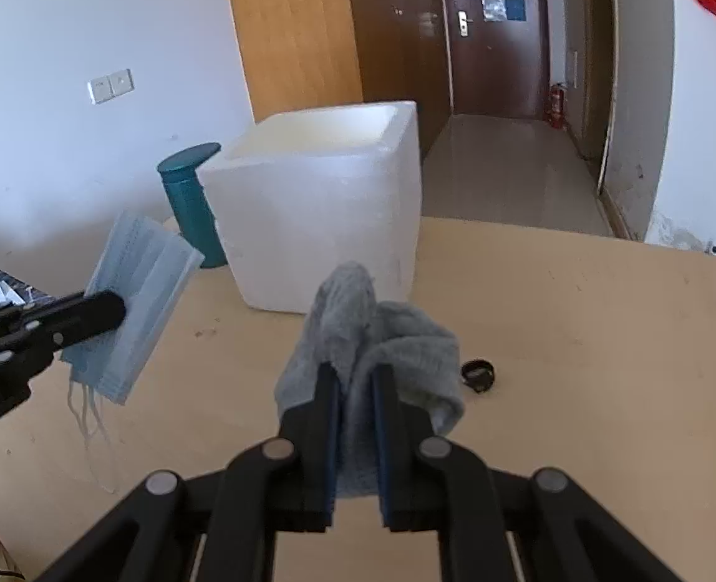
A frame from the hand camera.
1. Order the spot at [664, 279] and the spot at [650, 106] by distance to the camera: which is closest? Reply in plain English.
the spot at [664, 279]
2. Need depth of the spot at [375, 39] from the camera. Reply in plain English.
About 149.5cm from the camera.
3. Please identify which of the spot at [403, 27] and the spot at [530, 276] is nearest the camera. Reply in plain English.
That would be the spot at [530, 276].
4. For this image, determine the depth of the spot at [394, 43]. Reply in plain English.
The camera is 174.9cm from the spot at [394, 43].
